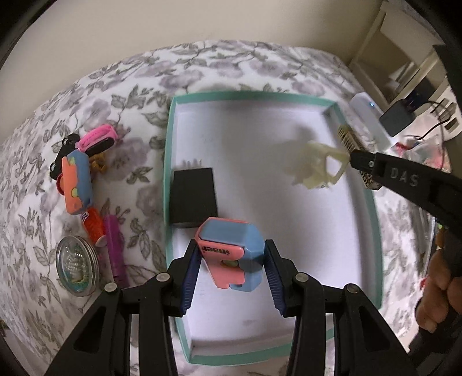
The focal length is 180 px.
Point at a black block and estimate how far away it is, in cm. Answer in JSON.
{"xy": [194, 199], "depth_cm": 15.1}
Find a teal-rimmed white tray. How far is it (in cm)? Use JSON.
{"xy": [171, 138], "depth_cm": 17.3}
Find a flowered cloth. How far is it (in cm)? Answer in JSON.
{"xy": [231, 61], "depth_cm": 24.8}
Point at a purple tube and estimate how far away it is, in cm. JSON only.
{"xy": [113, 245], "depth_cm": 15.1}
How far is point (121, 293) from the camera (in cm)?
6.4
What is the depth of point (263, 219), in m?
0.18
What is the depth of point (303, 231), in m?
0.18
